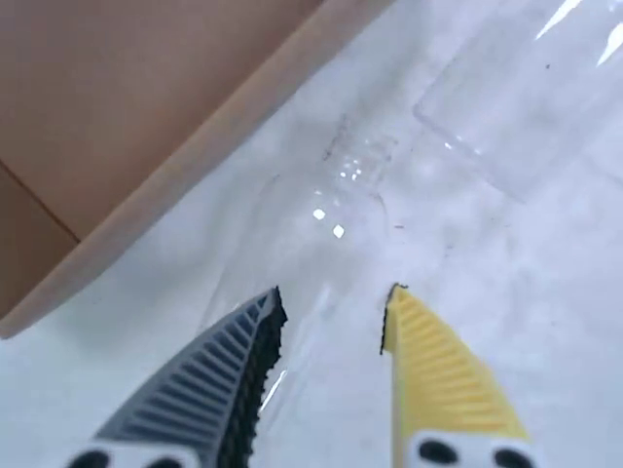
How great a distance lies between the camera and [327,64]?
13.2cm

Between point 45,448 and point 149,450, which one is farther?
point 45,448

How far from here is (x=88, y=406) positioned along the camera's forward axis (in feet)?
0.591

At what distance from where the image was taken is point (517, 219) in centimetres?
14.2

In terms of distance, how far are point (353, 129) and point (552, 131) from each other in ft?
0.195

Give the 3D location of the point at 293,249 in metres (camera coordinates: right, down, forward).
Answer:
(-0.007, 0.005, 0.151)

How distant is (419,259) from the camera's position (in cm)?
14.9

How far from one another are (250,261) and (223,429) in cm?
7.7

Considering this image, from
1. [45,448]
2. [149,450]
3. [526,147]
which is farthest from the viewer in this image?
[45,448]

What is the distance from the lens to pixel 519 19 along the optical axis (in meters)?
0.124

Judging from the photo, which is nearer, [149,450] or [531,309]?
[149,450]

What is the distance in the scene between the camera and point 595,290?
0.148 metres

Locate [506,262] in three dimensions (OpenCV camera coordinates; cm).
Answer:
(6.4, 0.9, 14.7)

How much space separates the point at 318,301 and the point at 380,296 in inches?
0.86

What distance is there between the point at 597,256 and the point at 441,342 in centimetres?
7.4

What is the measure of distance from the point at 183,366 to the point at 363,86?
9.3cm

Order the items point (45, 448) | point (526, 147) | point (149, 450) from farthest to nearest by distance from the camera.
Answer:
point (45, 448), point (526, 147), point (149, 450)

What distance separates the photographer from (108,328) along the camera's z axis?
167 millimetres

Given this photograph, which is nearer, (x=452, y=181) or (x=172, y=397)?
(x=172, y=397)

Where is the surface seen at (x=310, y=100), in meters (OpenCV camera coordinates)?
(-0.001, -0.042, 0.137)

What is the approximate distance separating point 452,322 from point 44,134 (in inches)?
6.37

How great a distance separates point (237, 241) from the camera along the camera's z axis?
6.00 inches

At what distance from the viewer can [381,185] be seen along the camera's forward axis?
5.59 inches
